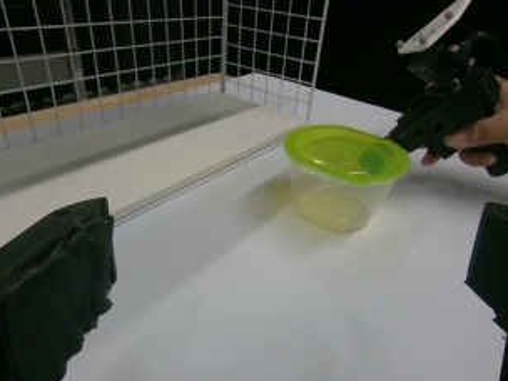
The physical width of the container seen at (336, 196) comes out to 3.4 in.
Depth-wise, of the lime-green lid seen at (336, 151) and the container seen at (336, 196), the nearer is the container.
